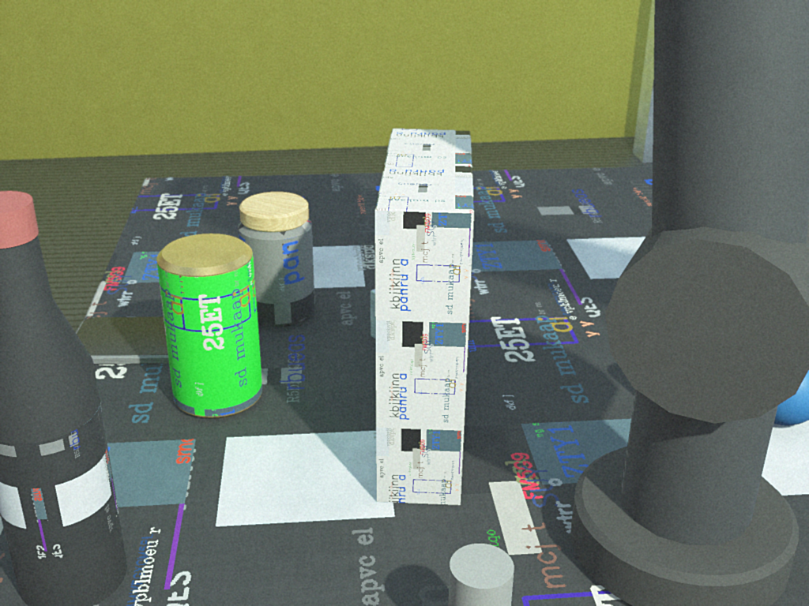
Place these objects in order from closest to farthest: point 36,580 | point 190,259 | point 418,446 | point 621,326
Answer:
point 621,326 < point 36,580 < point 418,446 < point 190,259

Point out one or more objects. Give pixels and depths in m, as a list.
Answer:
- jar (280,256): 0.777 m

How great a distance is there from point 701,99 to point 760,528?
25.8cm

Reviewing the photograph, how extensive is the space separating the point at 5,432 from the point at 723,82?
0.377 metres

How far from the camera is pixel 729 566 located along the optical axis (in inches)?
20.04

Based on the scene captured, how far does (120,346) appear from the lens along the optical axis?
765 millimetres

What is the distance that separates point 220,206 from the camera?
41.76 inches

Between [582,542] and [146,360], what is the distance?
1.256 feet

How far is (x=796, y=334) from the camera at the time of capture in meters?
0.430

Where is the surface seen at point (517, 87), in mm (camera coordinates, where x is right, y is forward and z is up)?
(450, 3752, 859)

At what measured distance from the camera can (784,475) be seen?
63.7 cm

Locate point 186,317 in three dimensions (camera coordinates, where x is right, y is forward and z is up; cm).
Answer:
(-15.0, 64.8, -1.0)

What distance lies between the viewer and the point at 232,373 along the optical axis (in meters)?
0.673

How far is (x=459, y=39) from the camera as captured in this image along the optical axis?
3.630 meters

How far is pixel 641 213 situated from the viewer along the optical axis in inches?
41.48

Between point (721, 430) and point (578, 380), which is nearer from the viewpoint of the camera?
point (721, 430)

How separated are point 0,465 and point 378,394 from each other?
211 millimetres

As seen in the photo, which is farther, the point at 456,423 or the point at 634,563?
the point at 456,423
